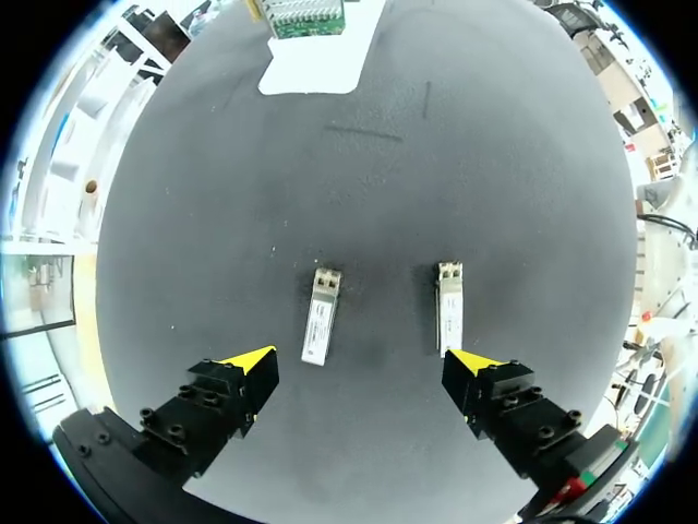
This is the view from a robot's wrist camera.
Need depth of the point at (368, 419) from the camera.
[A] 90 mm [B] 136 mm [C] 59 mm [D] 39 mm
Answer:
B
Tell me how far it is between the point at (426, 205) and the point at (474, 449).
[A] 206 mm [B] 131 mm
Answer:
A
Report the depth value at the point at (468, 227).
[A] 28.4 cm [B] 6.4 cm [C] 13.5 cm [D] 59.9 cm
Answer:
C
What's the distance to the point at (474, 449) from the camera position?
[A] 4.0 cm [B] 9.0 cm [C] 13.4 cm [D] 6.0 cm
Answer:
C
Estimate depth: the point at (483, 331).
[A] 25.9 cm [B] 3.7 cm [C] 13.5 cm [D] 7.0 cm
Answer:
C
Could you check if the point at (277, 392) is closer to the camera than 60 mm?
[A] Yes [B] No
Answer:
B
